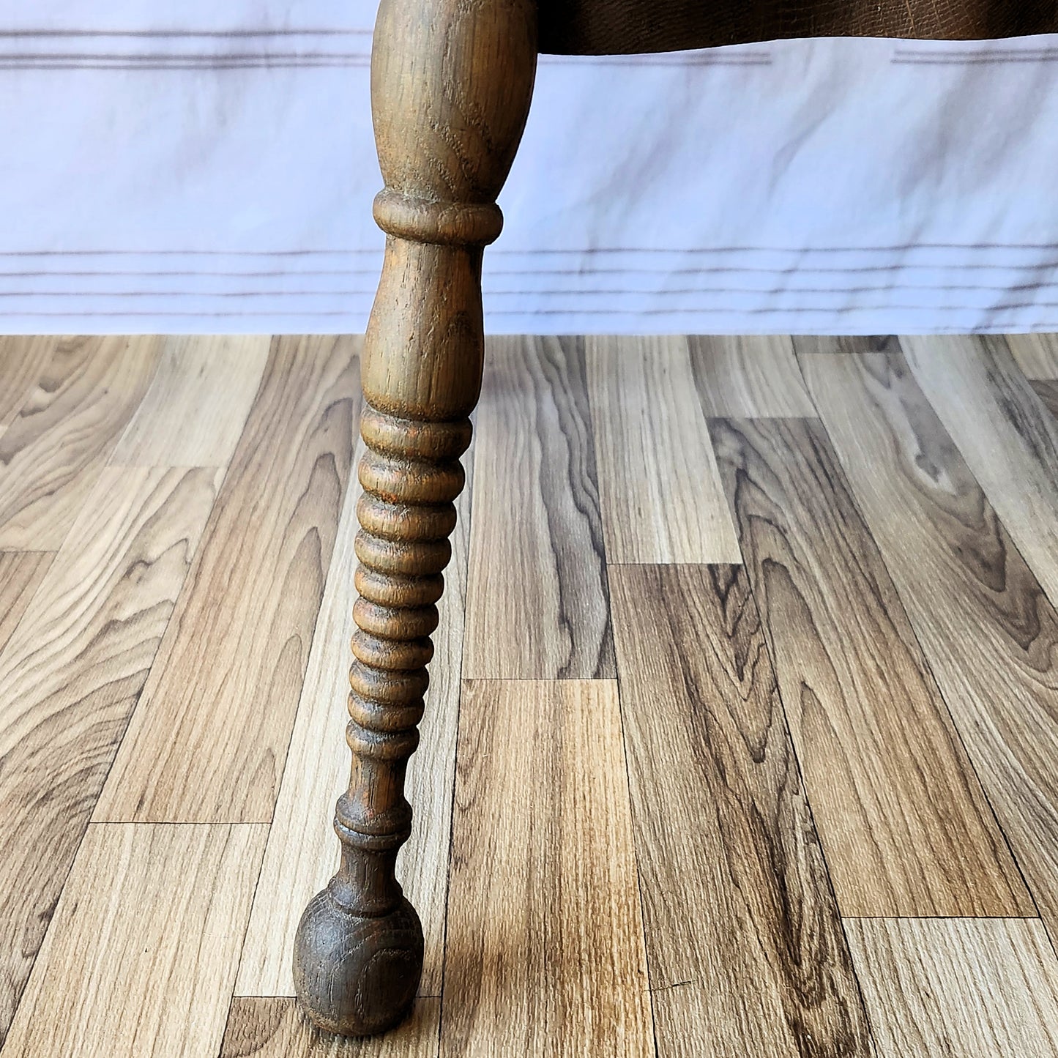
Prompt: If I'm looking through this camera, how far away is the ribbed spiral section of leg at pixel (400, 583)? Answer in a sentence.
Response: From the lens, the ribbed spiral section of leg at pixel (400, 583) is about 63.5 centimetres away.

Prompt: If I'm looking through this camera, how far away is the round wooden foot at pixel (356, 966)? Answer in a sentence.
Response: From the lens, the round wooden foot at pixel (356, 966) is about 67.3 centimetres away.

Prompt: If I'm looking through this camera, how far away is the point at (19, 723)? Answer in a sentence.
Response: From the lens, the point at (19, 723) is about 83.0 centimetres away.

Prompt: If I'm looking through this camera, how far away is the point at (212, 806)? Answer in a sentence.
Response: From the lens, the point at (212, 806) is about 78.9 centimetres away.

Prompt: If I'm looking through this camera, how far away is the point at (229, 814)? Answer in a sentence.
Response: From the lens, the point at (229, 814) is about 78.5 centimetres away.

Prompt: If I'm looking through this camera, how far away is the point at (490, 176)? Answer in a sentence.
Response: From the lens, the point at (490, 176) is about 59.7 centimetres away.

